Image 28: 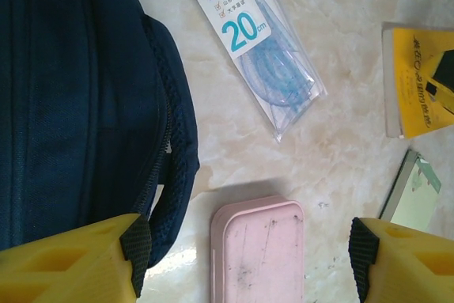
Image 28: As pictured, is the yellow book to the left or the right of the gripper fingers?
right

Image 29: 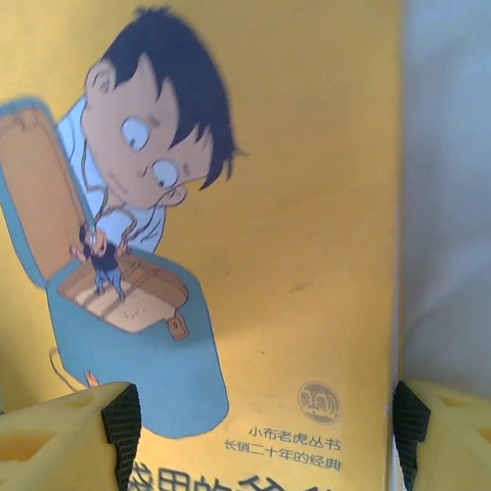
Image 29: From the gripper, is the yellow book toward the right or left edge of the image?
left

